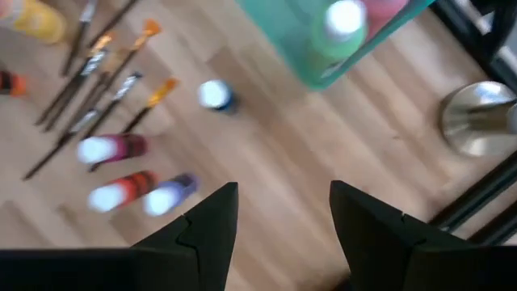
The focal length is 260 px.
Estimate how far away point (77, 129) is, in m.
0.37
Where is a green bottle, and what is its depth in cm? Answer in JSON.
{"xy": [340, 27], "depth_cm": 19.7}
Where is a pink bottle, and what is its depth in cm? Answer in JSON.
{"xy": [377, 17], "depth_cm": 22.8}
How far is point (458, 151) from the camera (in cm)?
35.5
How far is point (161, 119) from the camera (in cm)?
37.2
